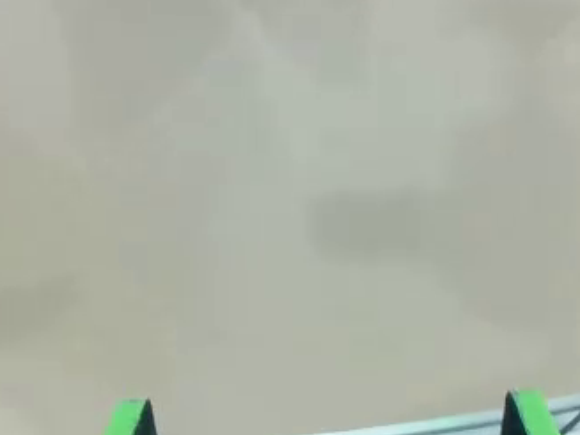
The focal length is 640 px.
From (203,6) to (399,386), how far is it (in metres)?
0.239

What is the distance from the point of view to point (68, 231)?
0.364 metres

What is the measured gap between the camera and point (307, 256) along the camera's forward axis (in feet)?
1.149

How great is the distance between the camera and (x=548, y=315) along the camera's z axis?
1.122 feet

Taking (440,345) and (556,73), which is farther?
(440,345)

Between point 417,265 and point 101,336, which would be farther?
point 101,336

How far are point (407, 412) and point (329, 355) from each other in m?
0.059

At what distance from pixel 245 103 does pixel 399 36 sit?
3.45 inches

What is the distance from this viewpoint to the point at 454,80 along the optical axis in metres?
0.320

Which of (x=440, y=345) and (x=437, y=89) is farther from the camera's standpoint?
(x=440, y=345)

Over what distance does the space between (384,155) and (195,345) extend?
6.06 inches

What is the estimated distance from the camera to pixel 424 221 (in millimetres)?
339

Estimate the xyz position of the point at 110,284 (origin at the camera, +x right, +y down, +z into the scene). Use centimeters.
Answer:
(-10.5, 3.9, 36.8)

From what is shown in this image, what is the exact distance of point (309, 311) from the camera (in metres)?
0.357

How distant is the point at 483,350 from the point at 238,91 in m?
0.198

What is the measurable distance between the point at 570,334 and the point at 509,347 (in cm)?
3.7

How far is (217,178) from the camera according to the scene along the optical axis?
346 mm

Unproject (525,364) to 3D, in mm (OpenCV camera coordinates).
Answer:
(136, 85, 350)

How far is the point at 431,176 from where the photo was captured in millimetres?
333

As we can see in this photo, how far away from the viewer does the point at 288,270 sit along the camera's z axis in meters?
0.353

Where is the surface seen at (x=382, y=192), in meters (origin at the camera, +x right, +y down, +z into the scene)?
(0.049, -0.013, 0.338)

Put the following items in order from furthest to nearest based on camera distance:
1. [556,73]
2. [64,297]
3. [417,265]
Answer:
[64,297] → [417,265] → [556,73]

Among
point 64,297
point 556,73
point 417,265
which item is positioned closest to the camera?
point 556,73
